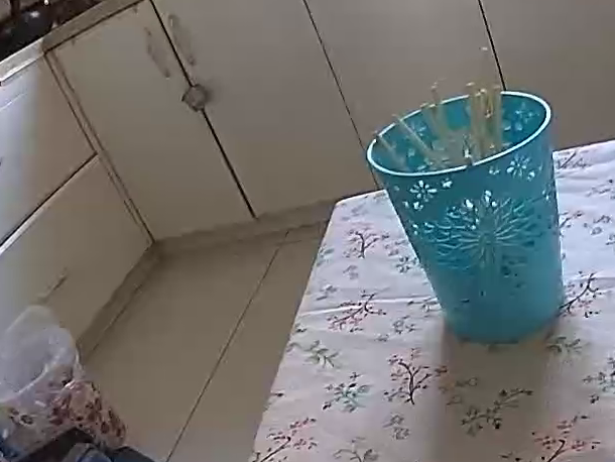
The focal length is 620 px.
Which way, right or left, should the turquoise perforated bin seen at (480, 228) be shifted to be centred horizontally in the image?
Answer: left
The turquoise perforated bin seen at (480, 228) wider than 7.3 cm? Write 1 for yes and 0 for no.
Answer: 1
